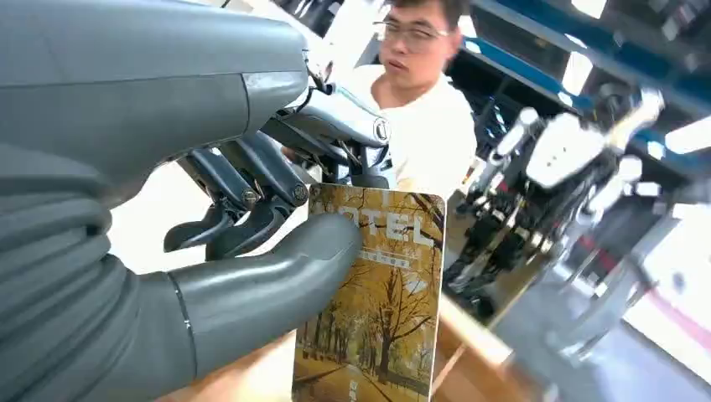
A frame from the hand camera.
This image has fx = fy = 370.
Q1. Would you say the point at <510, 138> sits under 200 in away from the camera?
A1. yes

